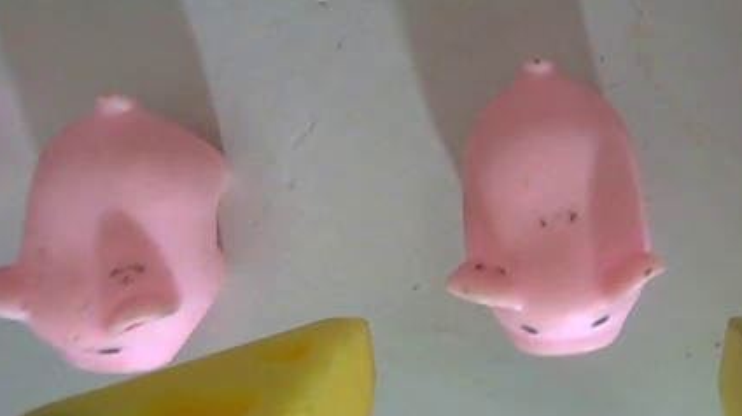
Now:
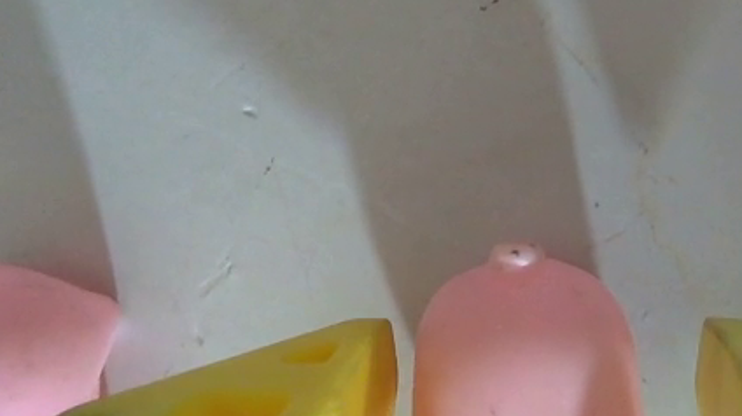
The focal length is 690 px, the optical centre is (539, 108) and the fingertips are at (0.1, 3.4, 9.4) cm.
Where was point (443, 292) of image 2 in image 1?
[481, 112]
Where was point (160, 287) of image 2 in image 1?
[258, 145]
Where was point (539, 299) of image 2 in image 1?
[558, 98]
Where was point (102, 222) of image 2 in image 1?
[212, 97]
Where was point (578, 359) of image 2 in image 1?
[590, 140]
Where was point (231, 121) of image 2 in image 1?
[309, 10]
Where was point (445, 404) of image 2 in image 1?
[489, 181]
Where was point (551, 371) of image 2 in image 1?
[569, 149]
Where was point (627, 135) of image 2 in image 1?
[624, 1]
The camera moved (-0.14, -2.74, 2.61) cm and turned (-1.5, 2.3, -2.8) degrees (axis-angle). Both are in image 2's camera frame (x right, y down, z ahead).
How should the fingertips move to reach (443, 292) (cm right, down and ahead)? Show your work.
Same point in image 1: (481, 112)
Lens distortion: small
Without the rotation = (481, 112) rotated by (1.5, -2.3, 2.8) degrees = (453, 90)
Parallax in y = 90 - 292 = -202 px
Pixels from centre = 90 - 108 = -18 px
Depth = (focal length · move down - pixels from centre · move ahead) / parallax = (690 · (-2.74) - (-18) · 2.61) / (-202) = (-1890.6 - (-46.98)) / (-202) = -1843.62 / (-202) = 9.1 cm
Right of the camera = (x - centre x) · depth / focal length = (443 - 539) · 9.1 / 690 = -1.3 cm
Down from the camera = (y - centre y) · depth / focal length = (292 - 108) · 9.1 / 690 = 2.4 cm
Offset = (right, down, depth) - fingertips = (-1.3, 2.4, 9.1) - (0.1, 3.4, 9.4) = (-1.4, -1.0, -0.3) cm
Between the fingers? yes
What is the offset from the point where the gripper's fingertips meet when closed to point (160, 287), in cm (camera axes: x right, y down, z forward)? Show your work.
Same point in image 1: (258, 145)
Lens distortion: small
Without the rotation = (258, 145) rotated by (1.5, -2.3, 2.8) degrees = (224, 113)
Parallax in y = 113 - 287 = -174 px
Pixels from centre = 113 - 108 = 5 px
Depth = (focal length · move down - pixels from centre · move ahead) / parallax = (690 · (-2.74) - 5 · 2.61) / (-174) = (-1890.6 - 13.05) / (-174) = -1903.65 / (-174) = 10.9 cm
Right of the camera = (x - centre x) · depth / focal length = (160 - 539) · 10.9 / 690 = -6.0 cm
Down from the camera = (y - centre y) · depth / focal length = (287 - 108) · 10.9 / 690 = 2.8 cm
Offset = (right, down, depth) - fingertips = (-6.0, 2.8, 10.9) - (0.1, 3.4, 9.4) = (-6.1, -0.6, 1.5) cm
Between the fingers? no
